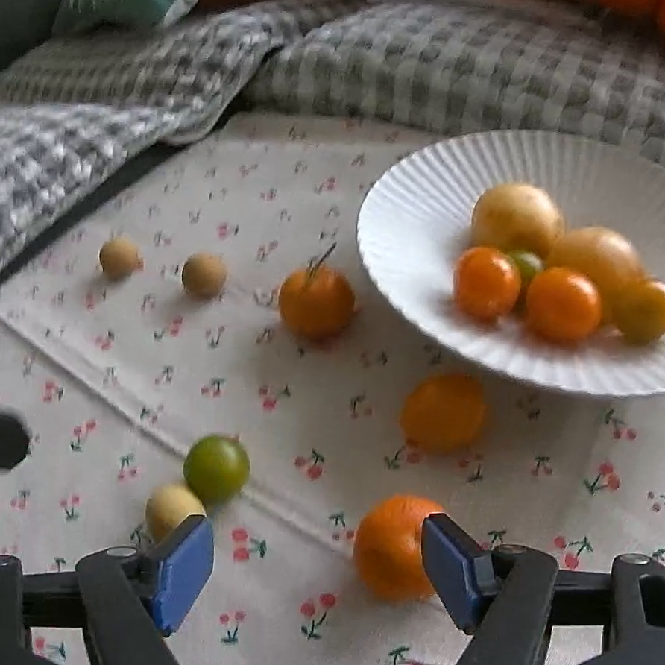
Versus the green fruit near (215, 469), is the yellow-orange fruit near (443, 413) further right or further left in the image?

Right.

in this photo, which way does the tangerine have to slide to end up at the green fruit near (215, 469): right or left?

Left.

Down or up in the picture: which way must the yellow-orange fruit near (443, 413) go to end up at the tangerine?

Down.

Is the yellow-orange fruit near (443, 413) narrow enough for a parallel gripper with a 2cm stroke? Reply YES or NO.

NO.

